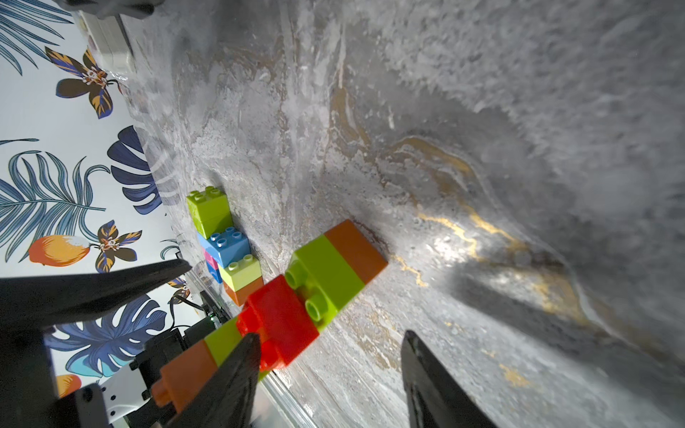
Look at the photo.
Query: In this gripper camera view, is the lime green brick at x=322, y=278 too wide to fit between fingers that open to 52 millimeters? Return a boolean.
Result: False
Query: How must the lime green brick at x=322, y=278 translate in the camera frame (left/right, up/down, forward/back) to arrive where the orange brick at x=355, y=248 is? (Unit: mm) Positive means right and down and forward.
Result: (16, -10, 16)
